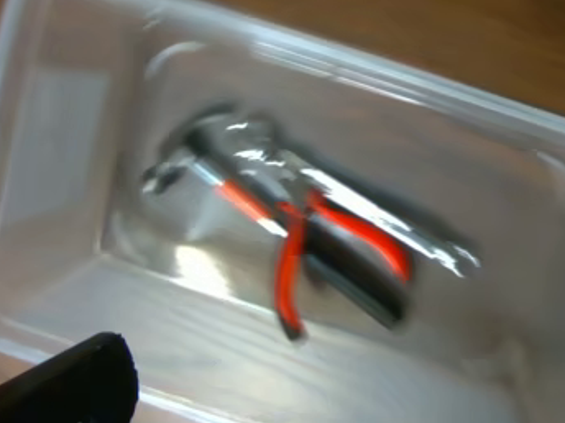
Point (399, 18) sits 0.301 m from the camera.
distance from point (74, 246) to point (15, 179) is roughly 0.087 m
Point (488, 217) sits 0.313 m from the camera.
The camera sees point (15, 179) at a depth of 0.286 m.
